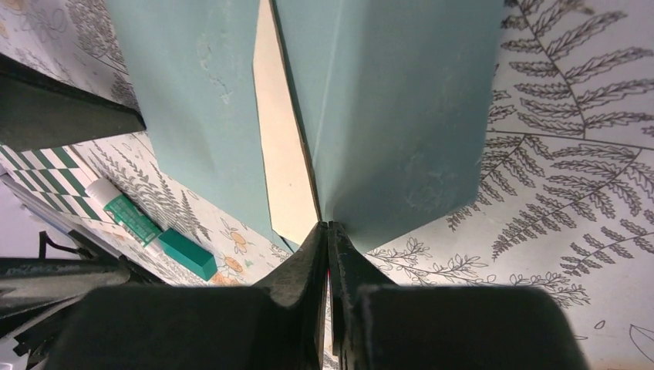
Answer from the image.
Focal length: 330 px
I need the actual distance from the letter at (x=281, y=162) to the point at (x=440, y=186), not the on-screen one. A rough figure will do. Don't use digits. seven centimetres
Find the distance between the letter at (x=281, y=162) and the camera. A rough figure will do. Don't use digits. fifteen centimetres
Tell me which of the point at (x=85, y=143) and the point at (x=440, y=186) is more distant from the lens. the point at (x=85, y=143)
